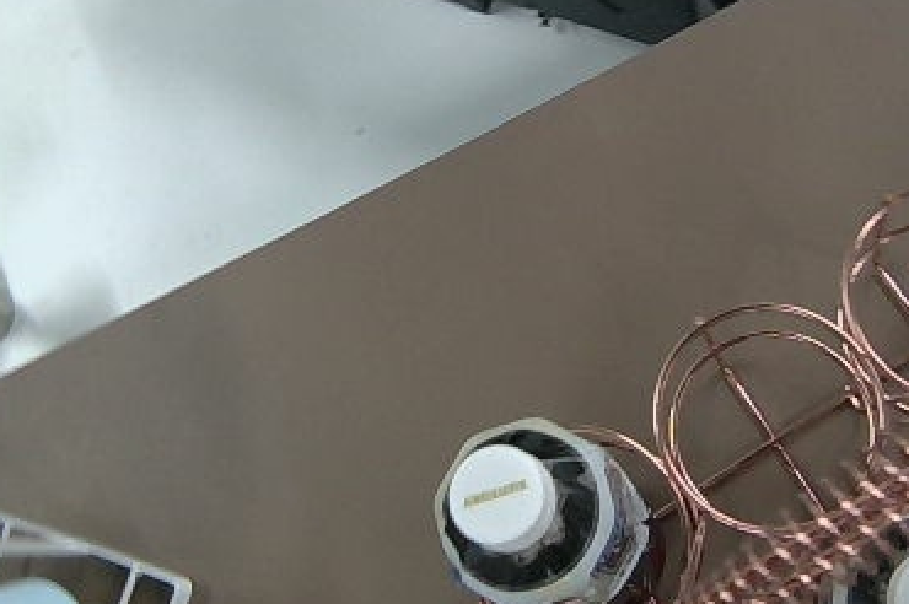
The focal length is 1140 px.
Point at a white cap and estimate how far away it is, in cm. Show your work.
Pixel: (499, 492)
Endpoints: (453, 474), (552, 523)
Span in the image = sqrt((552 - 453)^2 + (523 - 474)^2) = 110 px
Actual span: about 3.3 cm
Depth = focal length * actual span / span in the image = 1140 * 3.3 / 110 = 34.2 cm
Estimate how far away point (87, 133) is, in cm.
76.3
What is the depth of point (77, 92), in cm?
77.2
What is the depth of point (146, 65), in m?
0.768
